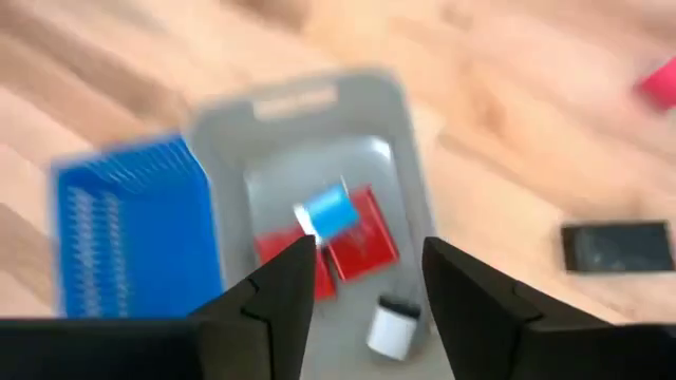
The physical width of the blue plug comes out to 0.035 m.
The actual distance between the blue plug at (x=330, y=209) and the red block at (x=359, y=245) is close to 0.041 m.
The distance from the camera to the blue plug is 0.217 m.
